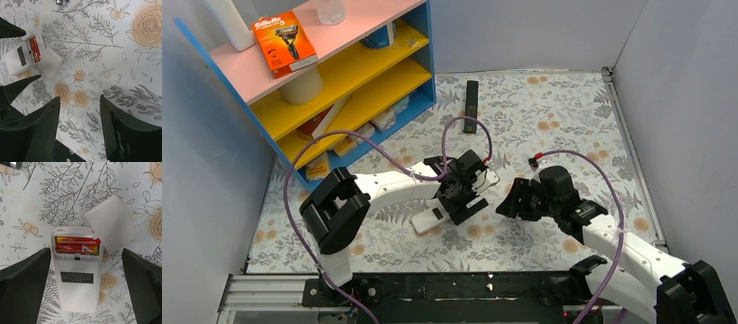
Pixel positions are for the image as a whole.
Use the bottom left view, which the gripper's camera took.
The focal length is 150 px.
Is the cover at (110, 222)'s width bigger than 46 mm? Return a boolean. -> False
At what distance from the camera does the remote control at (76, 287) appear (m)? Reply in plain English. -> The estimated depth of the remote control at (76, 287) from the camera is 0.179 m.
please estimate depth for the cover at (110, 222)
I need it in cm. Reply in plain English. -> The range from the camera to the cover at (110, 222) is 14.2 cm.
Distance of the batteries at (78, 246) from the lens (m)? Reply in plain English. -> Looking through the camera, the batteries at (78, 246) is about 0.152 m away.
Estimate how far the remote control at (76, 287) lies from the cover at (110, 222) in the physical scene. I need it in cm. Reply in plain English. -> The distance of the cover at (110, 222) from the remote control at (76, 287) is about 9.1 cm.
